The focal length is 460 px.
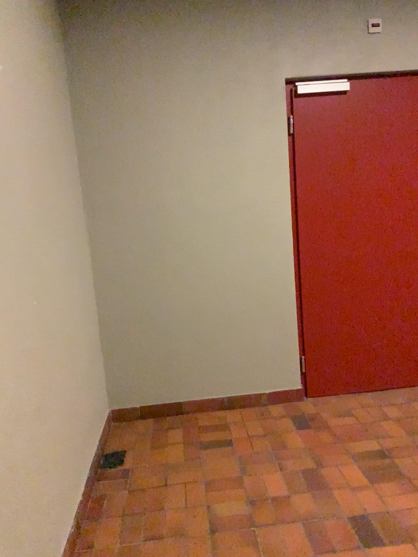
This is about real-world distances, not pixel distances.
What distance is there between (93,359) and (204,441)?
84 cm

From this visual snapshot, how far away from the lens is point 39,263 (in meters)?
1.89

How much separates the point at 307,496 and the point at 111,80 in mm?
2610

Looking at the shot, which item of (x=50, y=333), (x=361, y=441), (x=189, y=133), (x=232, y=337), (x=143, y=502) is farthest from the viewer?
(x=232, y=337)

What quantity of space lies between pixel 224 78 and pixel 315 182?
90cm

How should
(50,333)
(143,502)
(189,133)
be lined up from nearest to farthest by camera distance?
(50,333) → (143,502) → (189,133)

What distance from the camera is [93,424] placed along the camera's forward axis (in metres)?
2.65

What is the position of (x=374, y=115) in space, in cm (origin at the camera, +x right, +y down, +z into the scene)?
(110, -104, 307)

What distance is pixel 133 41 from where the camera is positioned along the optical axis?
2.87m

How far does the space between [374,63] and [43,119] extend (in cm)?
213

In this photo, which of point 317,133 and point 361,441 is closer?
point 361,441

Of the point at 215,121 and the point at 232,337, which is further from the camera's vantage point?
the point at 232,337

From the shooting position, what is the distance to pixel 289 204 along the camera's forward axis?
309 cm

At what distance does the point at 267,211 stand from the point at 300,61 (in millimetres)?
975

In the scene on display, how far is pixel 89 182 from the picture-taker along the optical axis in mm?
2969

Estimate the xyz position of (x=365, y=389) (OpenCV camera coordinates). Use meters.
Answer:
(1.14, 0.85, 3.34)

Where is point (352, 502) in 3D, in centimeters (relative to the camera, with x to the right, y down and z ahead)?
(67, 107, 215)

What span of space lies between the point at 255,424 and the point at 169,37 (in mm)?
2510

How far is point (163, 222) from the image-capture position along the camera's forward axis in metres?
3.05

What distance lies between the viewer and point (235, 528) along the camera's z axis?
6.70 feet

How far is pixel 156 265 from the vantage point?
3.08m

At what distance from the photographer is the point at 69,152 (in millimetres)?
2707

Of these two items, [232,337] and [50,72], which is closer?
[50,72]
